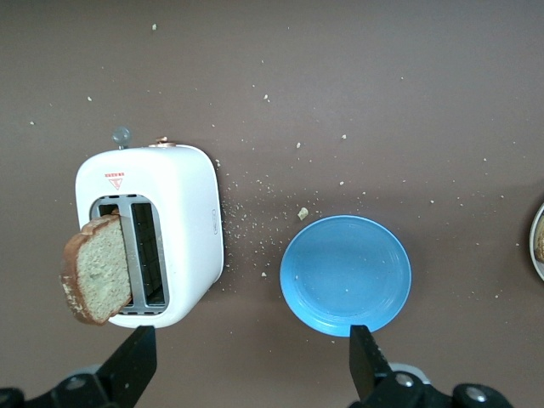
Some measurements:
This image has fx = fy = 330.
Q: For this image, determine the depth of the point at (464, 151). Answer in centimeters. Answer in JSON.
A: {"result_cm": 47.0}
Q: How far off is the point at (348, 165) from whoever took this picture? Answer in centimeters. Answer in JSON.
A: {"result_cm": 49.5}
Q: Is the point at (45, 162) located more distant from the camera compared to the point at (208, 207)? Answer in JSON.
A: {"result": true}
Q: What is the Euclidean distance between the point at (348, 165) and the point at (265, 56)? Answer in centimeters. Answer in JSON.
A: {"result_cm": 20.1}
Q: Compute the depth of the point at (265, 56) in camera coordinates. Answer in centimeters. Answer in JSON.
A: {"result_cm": 48.0}
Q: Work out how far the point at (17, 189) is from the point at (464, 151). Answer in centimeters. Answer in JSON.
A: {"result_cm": 73.4}
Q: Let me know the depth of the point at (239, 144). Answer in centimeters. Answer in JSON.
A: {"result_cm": 50.9}
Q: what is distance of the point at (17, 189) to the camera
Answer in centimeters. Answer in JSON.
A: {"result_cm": 57.3}
